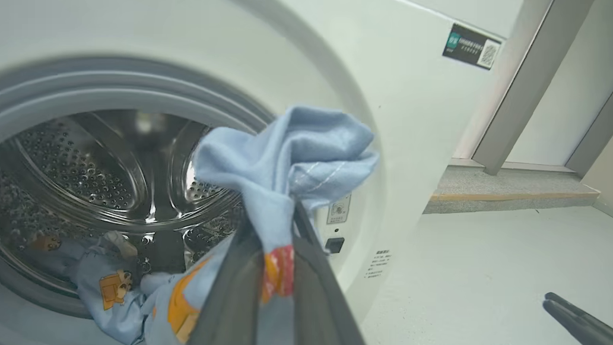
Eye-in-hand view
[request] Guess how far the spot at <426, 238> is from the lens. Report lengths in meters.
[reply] 1.37 meters.
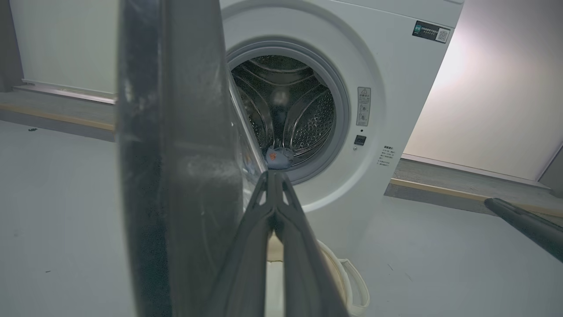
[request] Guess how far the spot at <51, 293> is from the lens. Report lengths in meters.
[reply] 0.53 meters.
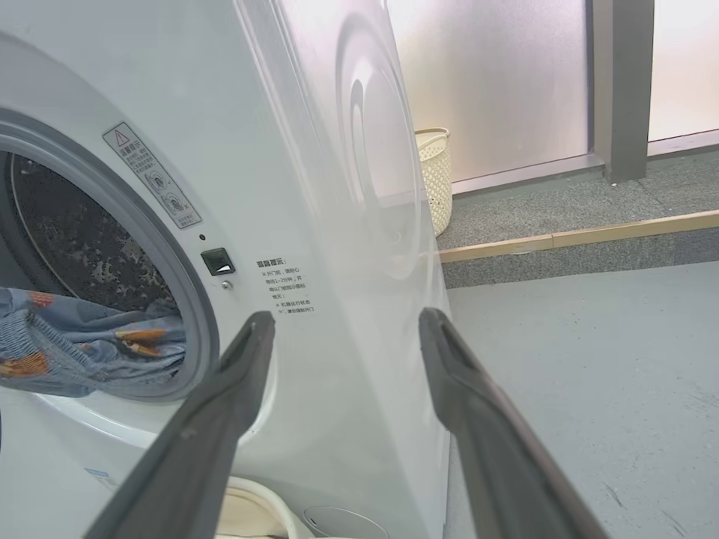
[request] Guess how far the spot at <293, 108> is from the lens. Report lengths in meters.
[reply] 0.22 meters.
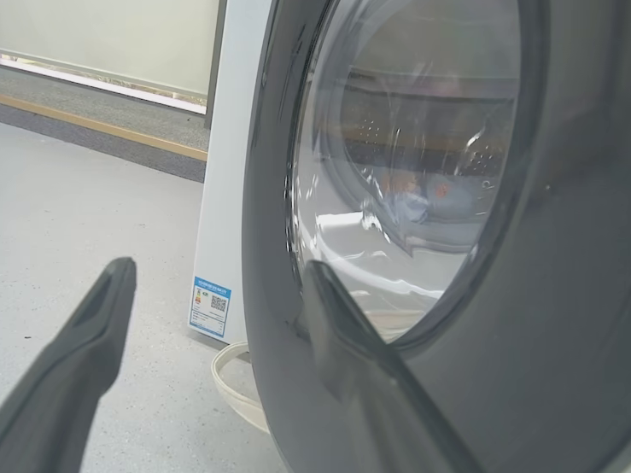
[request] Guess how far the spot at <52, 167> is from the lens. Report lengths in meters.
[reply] 1.24 meters.
